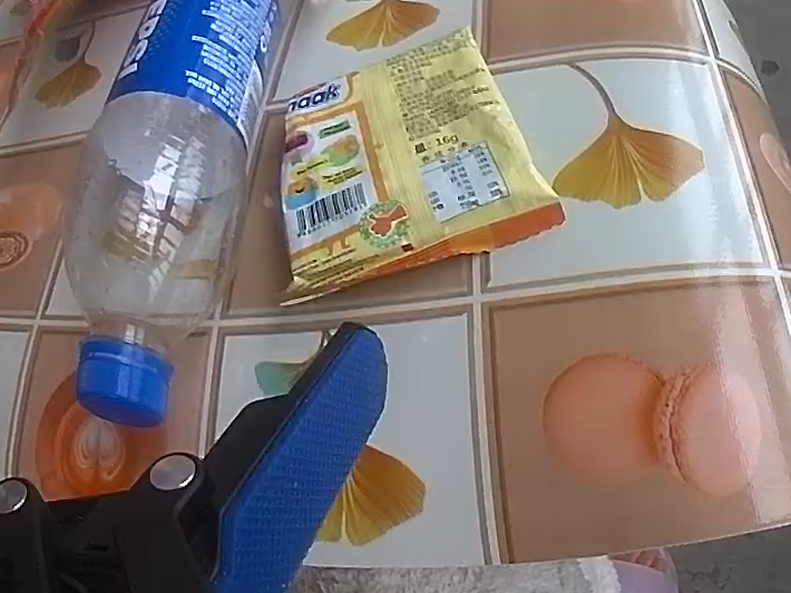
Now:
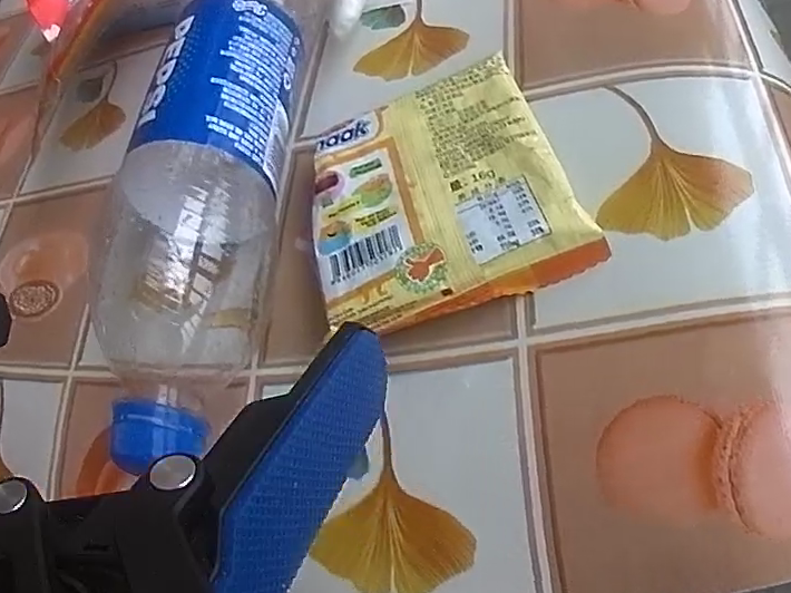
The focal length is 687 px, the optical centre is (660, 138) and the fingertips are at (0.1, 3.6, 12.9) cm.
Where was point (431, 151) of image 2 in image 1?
[398, 115]
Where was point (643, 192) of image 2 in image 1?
[598, 162]
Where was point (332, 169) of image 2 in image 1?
[302, 129]
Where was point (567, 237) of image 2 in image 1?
[524, 201]
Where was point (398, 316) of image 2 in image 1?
[359, 269]
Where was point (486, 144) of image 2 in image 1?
[451, 111]
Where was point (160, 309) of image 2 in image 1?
[131, 259]
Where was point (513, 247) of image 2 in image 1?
[472, 206]
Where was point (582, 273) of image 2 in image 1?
[536, 235]
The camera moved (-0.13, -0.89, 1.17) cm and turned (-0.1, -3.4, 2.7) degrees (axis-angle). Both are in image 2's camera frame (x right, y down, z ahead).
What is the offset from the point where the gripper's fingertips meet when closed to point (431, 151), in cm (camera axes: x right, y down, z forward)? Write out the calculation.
Same point in image 1: (398, 115)
Lens distortion: small
Corrected for the turn = (398, 115) rotated by (0.1, 3.4, -2.7) degrees = (443, 125)
Disparity in y = 125 − 151 = -26 px
Pixels from centre = 125 − 138 = -13 px
Depth = (focal length × move down − pixels from centre × move ahead) / disparity = (687 × (-0.89) − (-13) × 1.17) / (-26) = (-611.43 − (-15.21)) / (-26) = -596.22 / (-26) = 22.9 cm
Right of the camera ≈ -8.0 cm
Down from the camera ≈ 0.4 cm
From the fingertips = (right, down, depth) − fingertips = (-8.0, 0.4, 22.9) − (0.1, 3.6, 12.9) = (-8.1, -3.2, 10.0) cm
Is that point where the fingertips would close? no
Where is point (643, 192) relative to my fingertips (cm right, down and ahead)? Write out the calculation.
Same point in image 1: (598, 162)
Lens distortion: small
Corrected for the turn = (598, 162) rotated by (0.1, 3.4, -2.7) degrees = (640, 163)
Disparity in y = 163 − 192 = -29 px
Pixels from centre = 163 − 138 = 25 px
Depth = (focal length × move down − pixels from centre × move ahead) / disparity = (687 × (-0.89) − 25 × 1.17) / (-29) = (-611.43 − 29.25) / (-29) = -640.68 / (-29) = 22.1 cm
Right of the camera = (x − centre x) × depth / focal length = (643 − 660) × 22.1 / 687 = -0.5 cm
Down from the camera = (y − centre y) × depth / focal length = (192 − 138) × 22.1 / 687 = 1.7 cm
From the fingertips = (right, down, depth) − fingertips = (-0.5, 1.7, 22.1) − (0.1, 3.6, 12.9) = (-0.6, -1.9, 9.2) cm
Is that point where the fingertips would close? no
